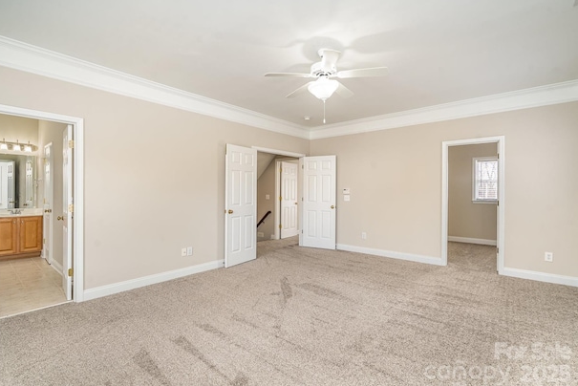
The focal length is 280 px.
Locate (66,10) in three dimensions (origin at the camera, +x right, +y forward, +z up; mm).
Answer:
(-1844, 2326, 1506)

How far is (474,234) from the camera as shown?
7.08 m

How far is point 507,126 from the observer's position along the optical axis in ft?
14.5

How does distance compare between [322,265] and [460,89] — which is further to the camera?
[322,265]

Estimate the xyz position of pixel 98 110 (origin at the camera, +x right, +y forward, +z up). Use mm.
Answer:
(-2336, 3445, 1014)

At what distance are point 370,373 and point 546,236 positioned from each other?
3.85 m

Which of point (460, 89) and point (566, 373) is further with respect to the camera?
point (460, 89)

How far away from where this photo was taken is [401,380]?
1.98m

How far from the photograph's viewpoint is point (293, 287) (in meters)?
3.87

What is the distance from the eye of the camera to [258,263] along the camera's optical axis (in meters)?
5.11

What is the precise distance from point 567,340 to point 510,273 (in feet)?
6.86

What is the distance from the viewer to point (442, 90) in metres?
4.15

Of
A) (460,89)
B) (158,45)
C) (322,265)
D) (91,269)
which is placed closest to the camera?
(158,45)

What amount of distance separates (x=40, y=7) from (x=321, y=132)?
16.8ft

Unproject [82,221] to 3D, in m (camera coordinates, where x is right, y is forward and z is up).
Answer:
(-2.45, 3.33, -0.34)

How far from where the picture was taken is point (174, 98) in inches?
164

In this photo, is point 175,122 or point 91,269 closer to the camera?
point 91,269

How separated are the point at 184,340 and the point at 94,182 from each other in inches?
88.7

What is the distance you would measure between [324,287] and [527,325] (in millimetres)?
2172

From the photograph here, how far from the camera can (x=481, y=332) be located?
2.66 m

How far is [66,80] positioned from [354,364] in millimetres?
4140

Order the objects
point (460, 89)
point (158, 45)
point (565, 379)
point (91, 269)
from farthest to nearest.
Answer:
1. point (460, 89)
2. point (91, 269)
3. point (158, 45)
4. point (565, 379)

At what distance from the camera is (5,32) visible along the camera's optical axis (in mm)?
2618
